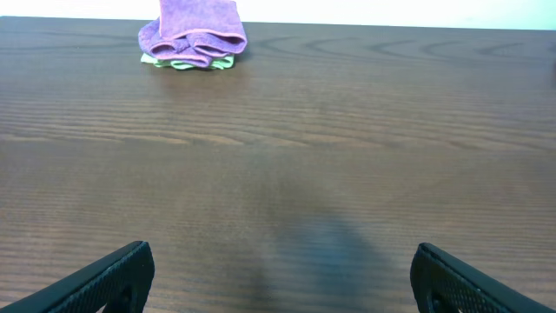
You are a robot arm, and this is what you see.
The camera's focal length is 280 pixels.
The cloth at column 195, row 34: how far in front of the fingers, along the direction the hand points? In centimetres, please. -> Around 35.6 centimetres to go.
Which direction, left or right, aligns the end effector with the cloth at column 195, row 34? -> Going by the photo, left.
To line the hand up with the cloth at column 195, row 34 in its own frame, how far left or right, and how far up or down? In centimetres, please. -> Move the gripper 11.8 centimetres to the left and 5.3 centimetres up.
